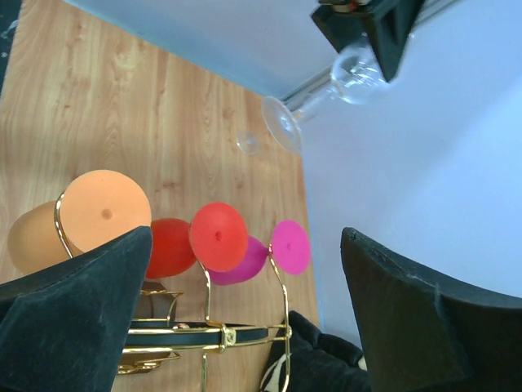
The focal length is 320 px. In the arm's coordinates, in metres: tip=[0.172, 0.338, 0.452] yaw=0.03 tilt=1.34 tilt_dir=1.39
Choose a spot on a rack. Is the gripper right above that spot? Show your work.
Rack: pixel (205, 335)
Going straight down, the gripper lands at: (50, 293)
Gap right in the image ≈ 0.080 m
Gap up in the image ≈ -0.048 m
Image right, in the arm's axes = (cos(yaw), sin(yaw)) = (cos(0.03), sin(0.03)) = (1.000, 0.030)
Image up, in the arm's axes = (-sin(yaw), cos(yaw)) = (-0.030, 1.000)
Move = gap right × image right + gap up × image up = 0.080 × (1.000, 0.030) + (-0.048) × (-0.030, 1.000) = (0.081, -0.046) m
Target = tip + move = (0.172, 0.338) + (0.081, -0.046) = (0.253, 0.292) m
Length of the move = √(0.081² + (-0.046)²) = 0.093 m
Lined up (within 0.02 m)? 0.093 ≥ 0.02, so no
